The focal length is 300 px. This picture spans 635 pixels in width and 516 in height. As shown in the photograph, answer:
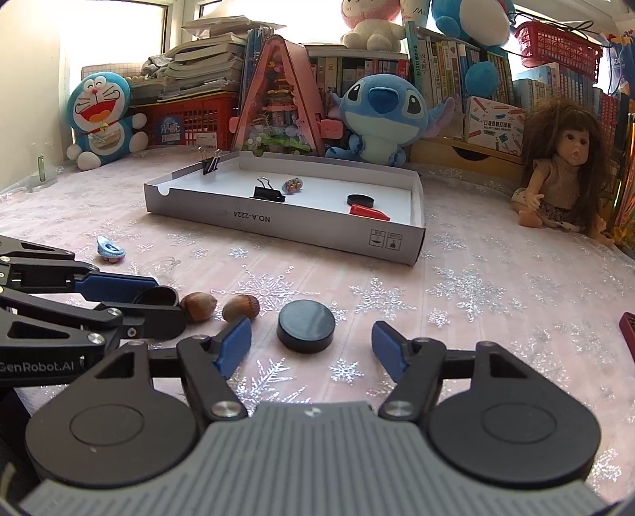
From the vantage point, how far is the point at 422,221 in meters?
0.26

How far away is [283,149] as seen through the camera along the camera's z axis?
500mm

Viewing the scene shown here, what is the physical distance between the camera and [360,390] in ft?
0.45

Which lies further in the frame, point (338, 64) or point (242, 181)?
point (338, 64)

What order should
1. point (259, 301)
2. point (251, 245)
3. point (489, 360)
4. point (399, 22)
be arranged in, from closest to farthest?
point (489, 360), point (259, 301), point (251, 245), point (399, 22)

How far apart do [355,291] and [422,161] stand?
40.5 cm

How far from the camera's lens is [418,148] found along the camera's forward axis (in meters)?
0.51

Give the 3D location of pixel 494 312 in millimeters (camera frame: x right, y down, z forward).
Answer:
(136, 45, 191)

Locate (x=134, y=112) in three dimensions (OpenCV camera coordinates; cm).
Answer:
(-46.7, -36.3, 59.8)

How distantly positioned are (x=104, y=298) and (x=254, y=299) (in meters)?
0.10

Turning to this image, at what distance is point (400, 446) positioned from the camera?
0.04m

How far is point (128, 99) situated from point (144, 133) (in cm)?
10.7

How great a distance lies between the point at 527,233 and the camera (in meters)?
0.33

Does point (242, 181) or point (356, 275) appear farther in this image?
point (242, 181)

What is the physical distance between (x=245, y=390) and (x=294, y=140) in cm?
44.2

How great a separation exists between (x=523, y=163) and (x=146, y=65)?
95.4 cm

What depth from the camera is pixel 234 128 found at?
0.54 m

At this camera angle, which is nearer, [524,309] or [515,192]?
[524,309]

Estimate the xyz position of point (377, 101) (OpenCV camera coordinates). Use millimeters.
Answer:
(96, -232, 403)

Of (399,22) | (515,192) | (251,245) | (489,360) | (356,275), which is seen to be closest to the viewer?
(489,360)

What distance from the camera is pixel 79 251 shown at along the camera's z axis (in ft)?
0.74

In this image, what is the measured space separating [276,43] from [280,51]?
0.02m

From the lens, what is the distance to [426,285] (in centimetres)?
21.9
